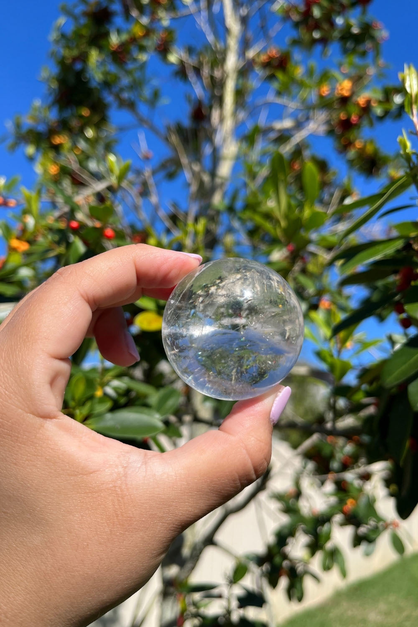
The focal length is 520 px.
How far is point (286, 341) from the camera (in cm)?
34.3
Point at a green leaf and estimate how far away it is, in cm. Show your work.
Pixel: (128, 423)
Endpoints: (85, 424), (161, 422)
Size in pixels = sqrt((161 - 85)**2 + (424 - 422)**2) = 76 px
Actual size ~ 7.0 cm
Depth = focal length * actual size / size in pixels = 520 * 7.0 / 76 = 47.9 cm
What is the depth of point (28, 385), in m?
0.30
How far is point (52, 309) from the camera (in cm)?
32.1
